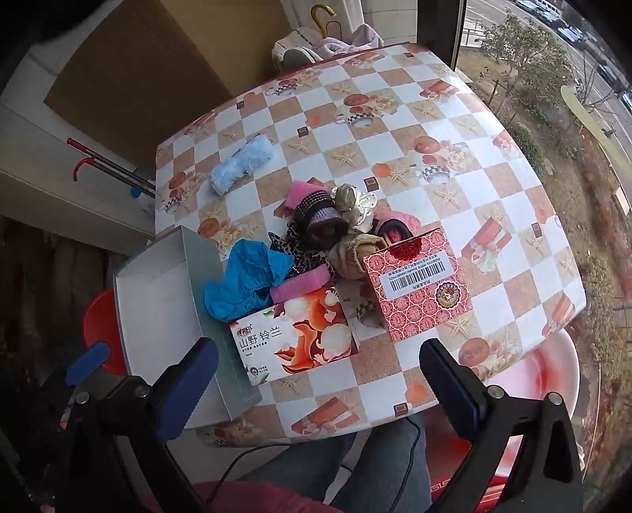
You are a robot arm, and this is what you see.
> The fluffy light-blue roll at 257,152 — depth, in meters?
0.378 m
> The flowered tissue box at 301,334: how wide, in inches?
3.5 in
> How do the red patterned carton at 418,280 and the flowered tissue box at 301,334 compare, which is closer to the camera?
The red patterned carton
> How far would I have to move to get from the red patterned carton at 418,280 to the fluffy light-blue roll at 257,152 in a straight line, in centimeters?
34.1 cm
